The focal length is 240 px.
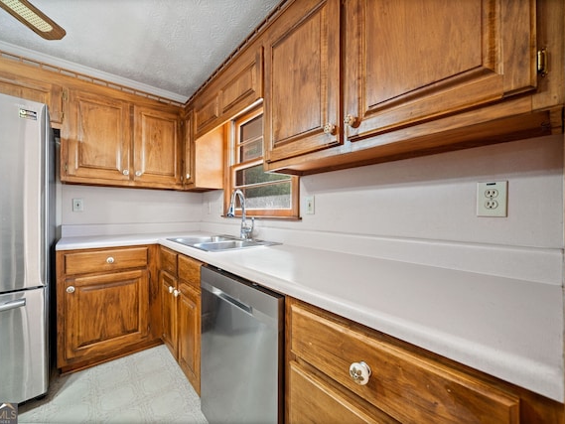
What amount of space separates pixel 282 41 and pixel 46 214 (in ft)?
5.19

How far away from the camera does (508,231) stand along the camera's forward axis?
0.80 meters

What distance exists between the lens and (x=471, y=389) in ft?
1.36

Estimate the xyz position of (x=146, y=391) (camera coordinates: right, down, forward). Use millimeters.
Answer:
(-827, 1088, 1426)

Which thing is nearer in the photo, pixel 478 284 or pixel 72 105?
pixel 478 284

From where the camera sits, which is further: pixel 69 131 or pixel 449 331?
pixel 69 131

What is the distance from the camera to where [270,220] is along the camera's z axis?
1695mm

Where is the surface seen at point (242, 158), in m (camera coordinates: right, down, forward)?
(-0.36, -0.47, 2.13)

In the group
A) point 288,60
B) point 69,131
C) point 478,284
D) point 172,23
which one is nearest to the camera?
point 478,284

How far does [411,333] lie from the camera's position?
18.8 inches

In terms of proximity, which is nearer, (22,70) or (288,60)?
(288,60)

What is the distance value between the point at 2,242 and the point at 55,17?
4.39 ft

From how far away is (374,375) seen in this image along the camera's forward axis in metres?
0.54

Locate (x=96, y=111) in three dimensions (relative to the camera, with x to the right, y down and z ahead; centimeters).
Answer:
(-145, -78, 182)

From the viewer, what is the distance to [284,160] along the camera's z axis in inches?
46.6

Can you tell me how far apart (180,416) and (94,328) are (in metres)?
0.86

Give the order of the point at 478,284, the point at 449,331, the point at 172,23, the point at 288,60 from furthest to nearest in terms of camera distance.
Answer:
the point at 172,23 > the point at 288,60 > the point at 478,284 > the point at 449,331

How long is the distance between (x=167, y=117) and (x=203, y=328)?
1.87 meters

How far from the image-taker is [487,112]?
2.06 feet

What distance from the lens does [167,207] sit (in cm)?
248

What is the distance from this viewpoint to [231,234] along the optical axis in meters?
2.09

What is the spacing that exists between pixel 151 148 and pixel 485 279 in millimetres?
2361

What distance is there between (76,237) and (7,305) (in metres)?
0.81
